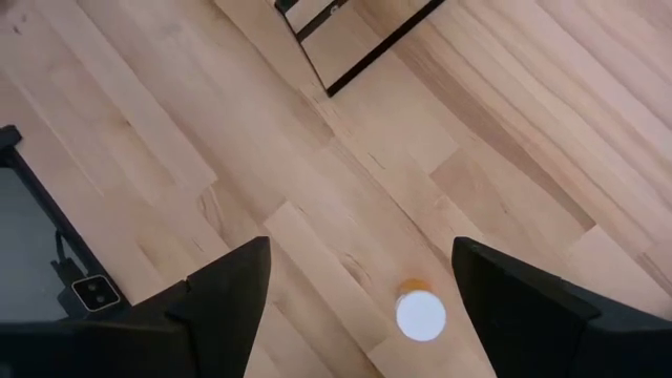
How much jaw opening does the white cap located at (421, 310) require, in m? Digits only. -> 0.044
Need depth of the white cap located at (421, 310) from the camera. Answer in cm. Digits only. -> 31.0
